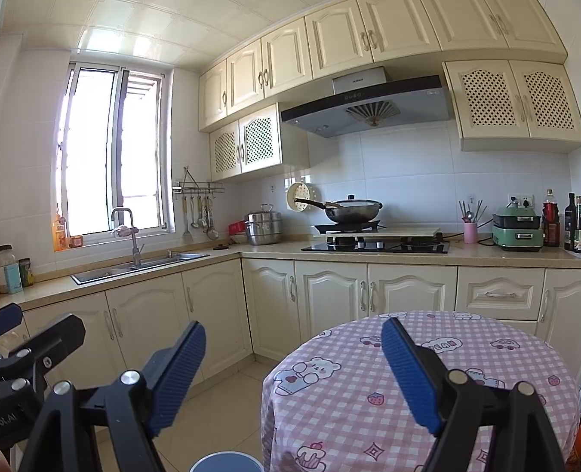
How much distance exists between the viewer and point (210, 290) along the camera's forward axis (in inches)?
56.37

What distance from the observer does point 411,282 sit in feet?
3.394

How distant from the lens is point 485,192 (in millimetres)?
1230

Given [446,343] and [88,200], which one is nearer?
[446,343]

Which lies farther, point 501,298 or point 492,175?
point 492,175

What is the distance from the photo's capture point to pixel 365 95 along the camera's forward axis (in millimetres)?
1127

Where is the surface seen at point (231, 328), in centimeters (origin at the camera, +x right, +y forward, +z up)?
(-36.8, 154.8, -56.8)

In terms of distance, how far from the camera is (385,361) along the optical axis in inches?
17.24

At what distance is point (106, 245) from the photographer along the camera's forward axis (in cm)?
142.7

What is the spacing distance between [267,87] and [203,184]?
3.088ft

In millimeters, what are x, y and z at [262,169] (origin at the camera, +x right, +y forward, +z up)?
(-203, 1855, 480)

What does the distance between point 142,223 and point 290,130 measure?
4.250 feet

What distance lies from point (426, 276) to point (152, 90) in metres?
2.381

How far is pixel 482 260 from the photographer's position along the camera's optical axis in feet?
2.756

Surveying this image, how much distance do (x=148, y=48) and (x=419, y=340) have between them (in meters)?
2.318

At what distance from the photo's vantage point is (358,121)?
1490 mm

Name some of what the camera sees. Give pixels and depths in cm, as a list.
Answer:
- round table [347, 424]: 28.7 cm

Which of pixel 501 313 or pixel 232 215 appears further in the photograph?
pixel 232 215
